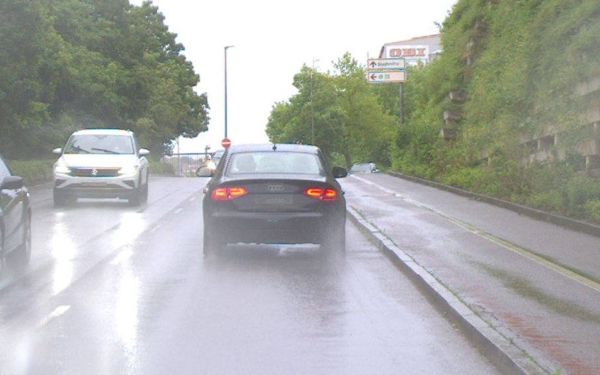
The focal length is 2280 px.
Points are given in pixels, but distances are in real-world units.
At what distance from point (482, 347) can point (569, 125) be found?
30.2 m

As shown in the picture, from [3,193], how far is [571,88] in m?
21.5

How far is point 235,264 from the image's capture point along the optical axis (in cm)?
2689

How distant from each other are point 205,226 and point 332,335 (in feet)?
6.47

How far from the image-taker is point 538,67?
1991 inches

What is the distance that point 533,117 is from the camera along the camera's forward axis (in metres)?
49.0

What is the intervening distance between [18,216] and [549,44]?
27.0 meters

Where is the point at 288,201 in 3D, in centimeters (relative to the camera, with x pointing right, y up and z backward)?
(-14, -16, -2694)

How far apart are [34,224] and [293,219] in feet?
12.0

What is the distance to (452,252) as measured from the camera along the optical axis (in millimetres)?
25758

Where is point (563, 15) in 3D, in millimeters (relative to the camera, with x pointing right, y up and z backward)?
(5530, 3579, -47757)

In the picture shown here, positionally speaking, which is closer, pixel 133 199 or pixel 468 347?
pixel 468 347

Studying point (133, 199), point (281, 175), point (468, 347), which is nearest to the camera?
point (468, 347)

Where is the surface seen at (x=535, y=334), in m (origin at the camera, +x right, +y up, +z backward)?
(1.63, -1.01, -15.77)

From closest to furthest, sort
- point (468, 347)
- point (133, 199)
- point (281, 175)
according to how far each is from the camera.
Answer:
point (468, 347) < point (281, 175) < point (133, 199)

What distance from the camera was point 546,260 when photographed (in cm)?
2407

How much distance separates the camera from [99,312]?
741 inches

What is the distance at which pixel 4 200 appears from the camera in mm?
23925

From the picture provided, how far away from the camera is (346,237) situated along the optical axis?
26975 millimetres

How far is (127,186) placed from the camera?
48634mm

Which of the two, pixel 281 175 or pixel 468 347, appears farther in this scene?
pixel 281 175

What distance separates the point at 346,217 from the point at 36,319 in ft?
30.3
